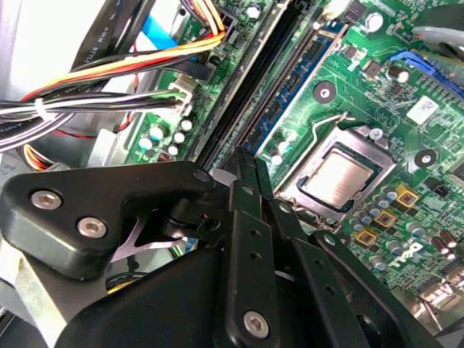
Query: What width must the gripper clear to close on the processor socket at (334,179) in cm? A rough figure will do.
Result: 6
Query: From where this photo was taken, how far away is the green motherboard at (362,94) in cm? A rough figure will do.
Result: 17
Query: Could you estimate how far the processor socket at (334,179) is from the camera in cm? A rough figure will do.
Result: 19
